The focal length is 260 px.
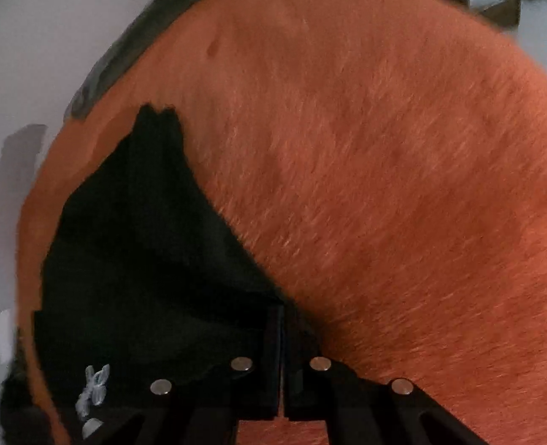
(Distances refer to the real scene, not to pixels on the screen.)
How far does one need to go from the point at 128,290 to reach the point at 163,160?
11.3 cm

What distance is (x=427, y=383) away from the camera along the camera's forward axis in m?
0.09

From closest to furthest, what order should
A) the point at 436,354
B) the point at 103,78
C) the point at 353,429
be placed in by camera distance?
the point at 353,429, the point at 436,354, the point at 103,78

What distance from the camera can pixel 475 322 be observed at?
3.37 inches

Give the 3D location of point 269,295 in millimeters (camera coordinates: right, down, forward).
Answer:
(-2, 38, 134)

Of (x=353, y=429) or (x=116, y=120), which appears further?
(x=116, y=120)

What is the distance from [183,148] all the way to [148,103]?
0.14m

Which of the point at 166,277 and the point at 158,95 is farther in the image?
the point at 158,95

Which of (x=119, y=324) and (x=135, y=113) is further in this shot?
(x=135, y=113)

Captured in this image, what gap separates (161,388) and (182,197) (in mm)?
144

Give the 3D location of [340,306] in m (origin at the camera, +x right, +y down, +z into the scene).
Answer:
(0.033, 0.041, 0.119)

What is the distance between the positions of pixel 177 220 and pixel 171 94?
0.18 metres

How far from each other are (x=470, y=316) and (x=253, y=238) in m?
0.13

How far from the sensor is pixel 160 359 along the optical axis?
14.3 cm

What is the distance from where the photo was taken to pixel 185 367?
13.4cm

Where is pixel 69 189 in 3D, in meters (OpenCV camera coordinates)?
(-0.384, -0.071, 0.375)

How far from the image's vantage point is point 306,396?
68 mm

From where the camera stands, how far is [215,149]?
0.19 meters

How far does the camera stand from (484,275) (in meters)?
0.09

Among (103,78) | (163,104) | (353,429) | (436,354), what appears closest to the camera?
(353,429)

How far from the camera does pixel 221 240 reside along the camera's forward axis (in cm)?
16.0

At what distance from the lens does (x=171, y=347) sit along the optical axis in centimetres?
14.4
